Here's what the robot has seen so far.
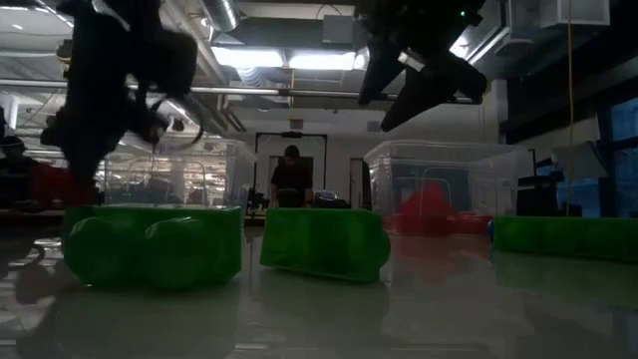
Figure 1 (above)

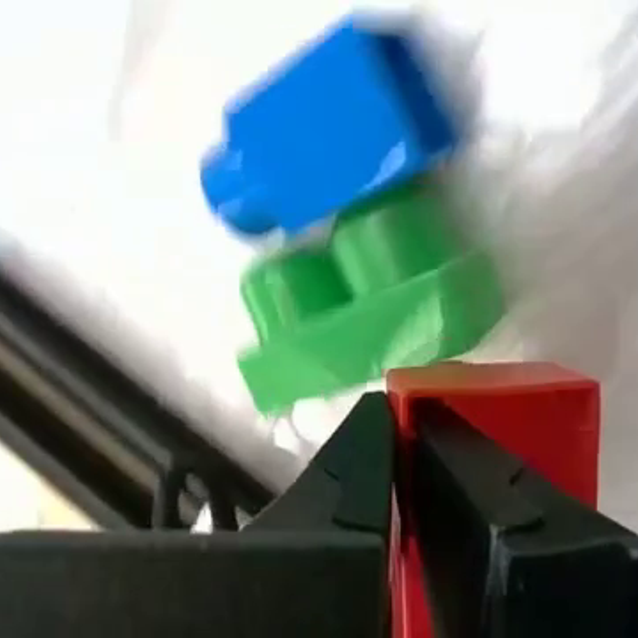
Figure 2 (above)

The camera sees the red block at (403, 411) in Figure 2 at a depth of 9cm.
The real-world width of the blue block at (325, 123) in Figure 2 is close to 3cm.
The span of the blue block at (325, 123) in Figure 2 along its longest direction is 6cm.
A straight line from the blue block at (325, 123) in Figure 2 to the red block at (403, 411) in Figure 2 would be 6cm long.
